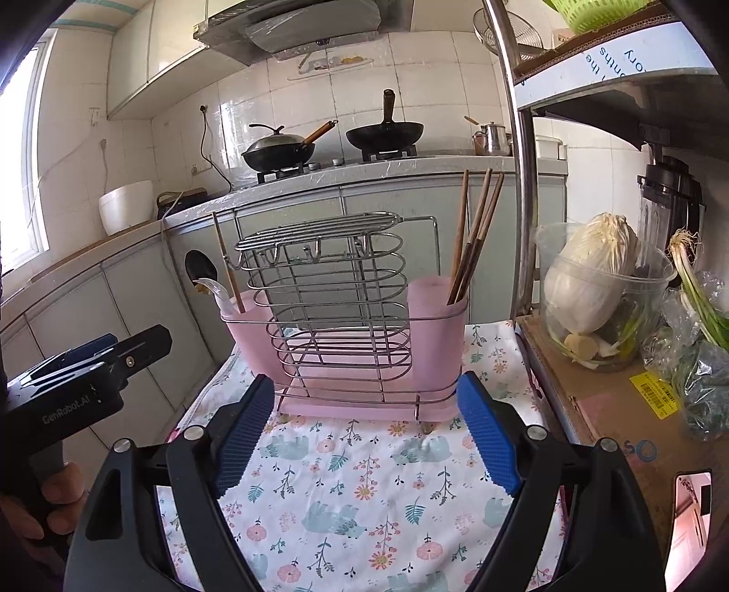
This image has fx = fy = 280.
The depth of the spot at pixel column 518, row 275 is 43.0cm.
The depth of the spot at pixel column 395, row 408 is 30.2cm.
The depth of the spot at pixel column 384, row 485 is 25.0cm.
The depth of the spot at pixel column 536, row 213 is 36.9cm.
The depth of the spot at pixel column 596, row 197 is 57.4cm.
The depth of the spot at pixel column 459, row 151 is 120.3cm.
